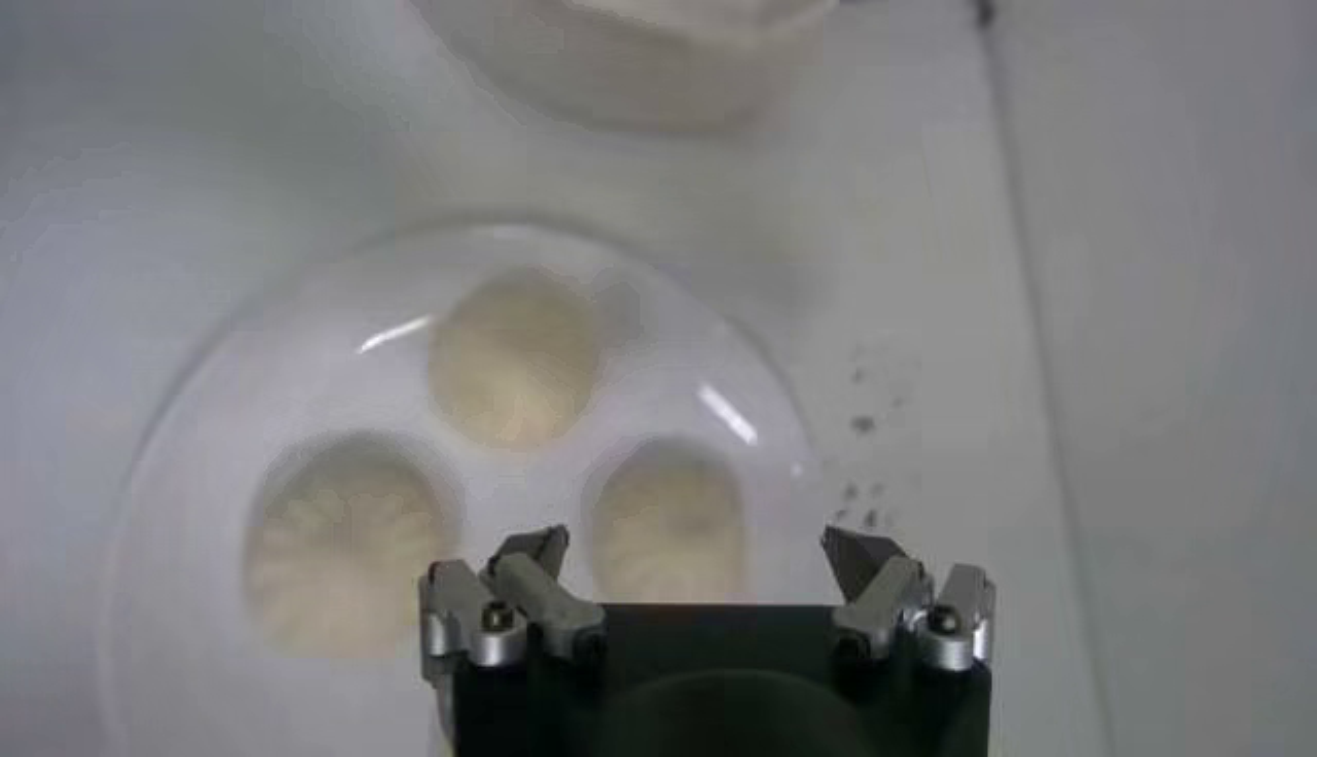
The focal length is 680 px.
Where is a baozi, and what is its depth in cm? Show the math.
Pixel: (515, 358)
Edges: (515, 268), (515, 449)
Apparent span = 449 - 268 = 181 px
Actual span ~ 9.0 cm
Depth = focal length * actual span / apparent span = 680 * 9.0 / 181 = 33.8 cm
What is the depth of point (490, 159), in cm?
36.7
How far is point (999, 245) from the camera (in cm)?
47.7
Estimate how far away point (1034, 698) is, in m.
0.405
